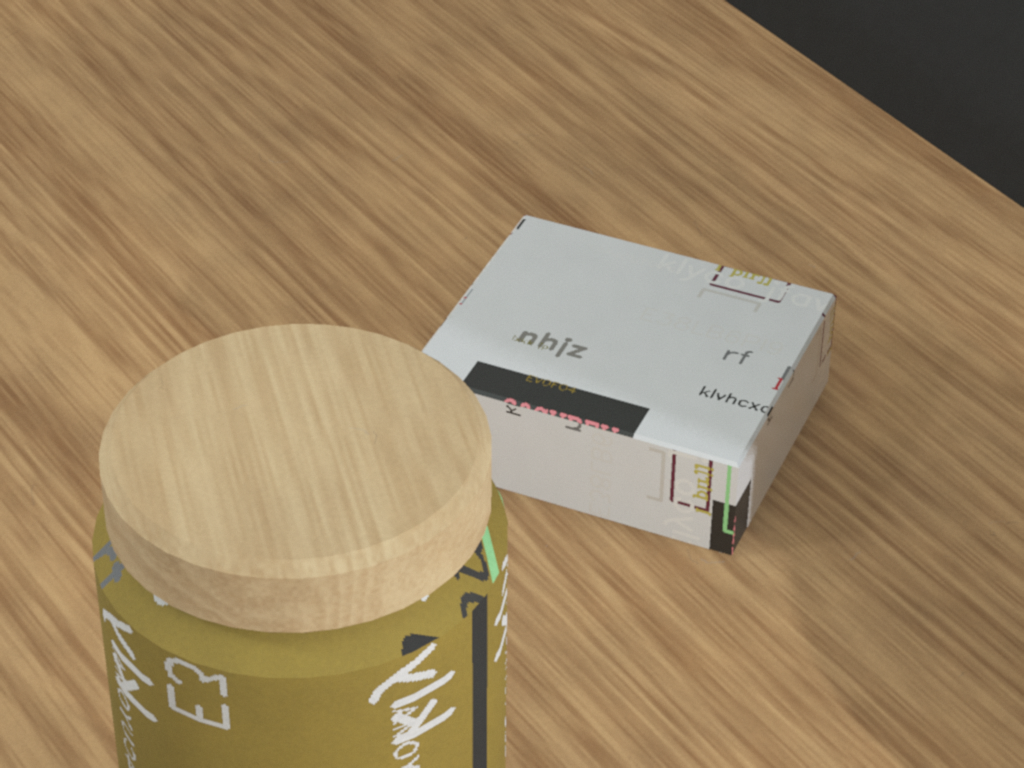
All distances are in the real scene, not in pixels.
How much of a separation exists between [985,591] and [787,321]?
3.25 inches

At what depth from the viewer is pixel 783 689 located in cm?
58.3

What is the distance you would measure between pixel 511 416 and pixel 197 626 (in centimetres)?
22.4

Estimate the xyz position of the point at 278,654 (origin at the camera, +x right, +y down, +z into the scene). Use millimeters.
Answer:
(-35, 41, 399)

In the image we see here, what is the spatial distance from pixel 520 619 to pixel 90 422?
127 millimetres

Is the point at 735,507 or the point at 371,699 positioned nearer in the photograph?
the point at 371,699

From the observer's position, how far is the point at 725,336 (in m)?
0.636

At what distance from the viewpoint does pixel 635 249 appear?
0.664 m

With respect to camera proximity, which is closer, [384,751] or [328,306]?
[384,751]

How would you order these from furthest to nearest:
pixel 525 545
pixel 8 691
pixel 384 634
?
pixel 525 545, pixel 8 691, pixel 384 634

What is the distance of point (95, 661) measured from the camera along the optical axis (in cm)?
58.8

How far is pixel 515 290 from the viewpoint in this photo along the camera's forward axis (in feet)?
2.132

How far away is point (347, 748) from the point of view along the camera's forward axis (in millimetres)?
410

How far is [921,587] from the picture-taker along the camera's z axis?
23.98 inches

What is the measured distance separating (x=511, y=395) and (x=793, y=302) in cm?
7.8

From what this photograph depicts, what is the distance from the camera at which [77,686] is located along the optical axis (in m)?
0.582

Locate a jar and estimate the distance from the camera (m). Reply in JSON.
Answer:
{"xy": [302, 559], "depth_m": 0.390}

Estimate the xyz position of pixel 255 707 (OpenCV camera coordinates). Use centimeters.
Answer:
(-3.9, 4.9, 40.3)
